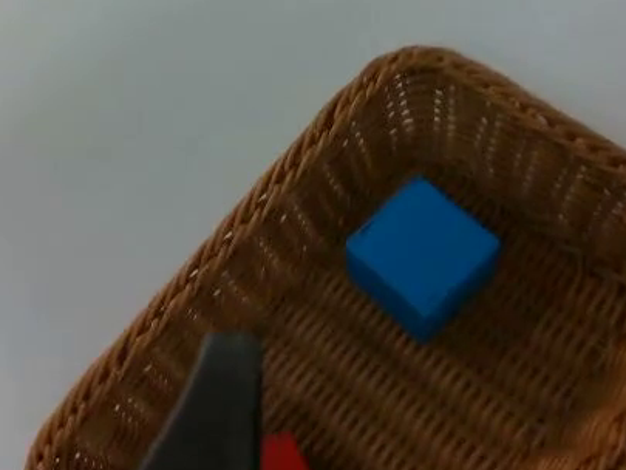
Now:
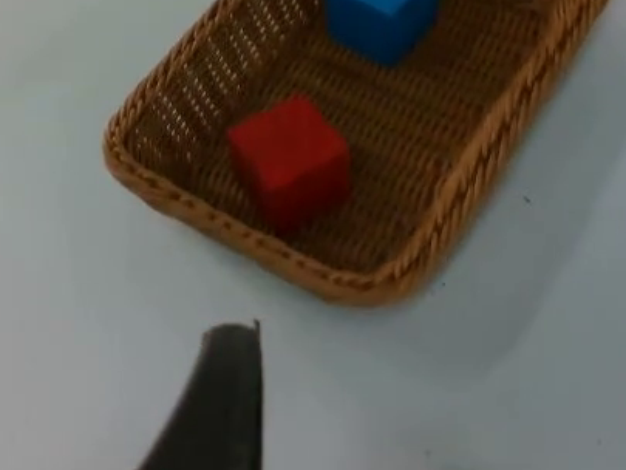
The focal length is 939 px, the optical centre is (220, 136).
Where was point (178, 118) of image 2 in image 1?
[137, 404]
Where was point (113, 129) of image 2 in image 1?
[42, 448]
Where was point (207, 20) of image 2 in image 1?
[185, 282]
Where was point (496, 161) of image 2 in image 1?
out of view
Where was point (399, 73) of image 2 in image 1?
[432, 352]
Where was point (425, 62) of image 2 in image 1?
[469, 341]
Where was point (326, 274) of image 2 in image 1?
out of view
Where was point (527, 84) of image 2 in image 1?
out of view
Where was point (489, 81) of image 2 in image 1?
[549, 389]
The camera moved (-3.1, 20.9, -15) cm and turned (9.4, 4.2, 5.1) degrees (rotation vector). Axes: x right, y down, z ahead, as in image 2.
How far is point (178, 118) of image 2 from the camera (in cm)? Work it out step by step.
Match in image 1: (137, 404)
Lens distortion: small
With the camera's turn undone = (137, 404) rotated by (-9.4, -4.2, -5.1) degrees = (93, 594)
Shift in y = 594 - 118 = 476 px
Pixels from centre = 594 - 136 = 458 px
Depth = (focal length * move down - pixels from centre * move ahead) / shift = (939 * 20.9 - 458 * (-15)) / 476 = (19625.1 - (-6870)) / 476 = 26495.1 / 476 = 55.7 cm
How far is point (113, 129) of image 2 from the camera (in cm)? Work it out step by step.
Match in image 1: (42, 448)
Lens distortion: small
With the camera's turn undone = (42, 448) rotated by (-9.4, -4.2, -5.1) degrees = (-8, 657)
Shift in y = 657 - 129 = 528 px
Pixels from centre = 657 - 136 = 521 px
Depth = (focal length * move down - pixels from centre * move ahead) / shift = (939 * 20.9 - 521 * (-15)) / 528 = (19625.1 - (-7815)) / 528 = 27440.1 / 528 = 52.0 cm
